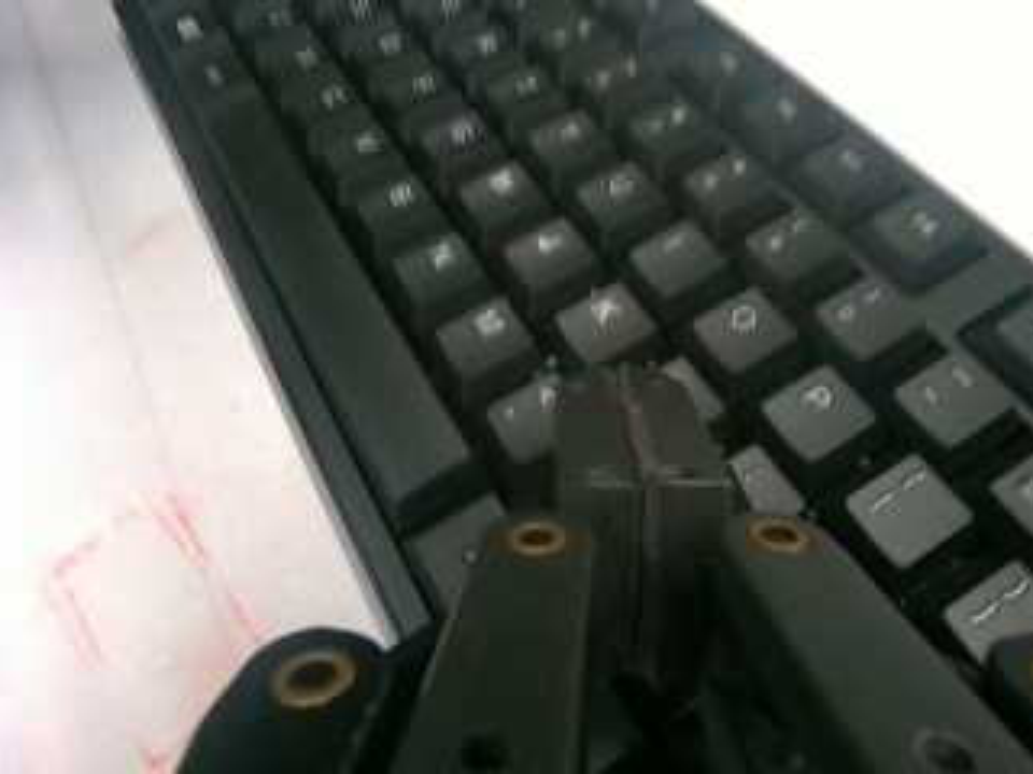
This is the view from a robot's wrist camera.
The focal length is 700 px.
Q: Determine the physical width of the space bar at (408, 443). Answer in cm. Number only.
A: 1.6
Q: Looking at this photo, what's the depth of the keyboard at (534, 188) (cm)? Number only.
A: 14.0
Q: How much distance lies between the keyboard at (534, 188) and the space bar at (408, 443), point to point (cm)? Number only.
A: 5.8
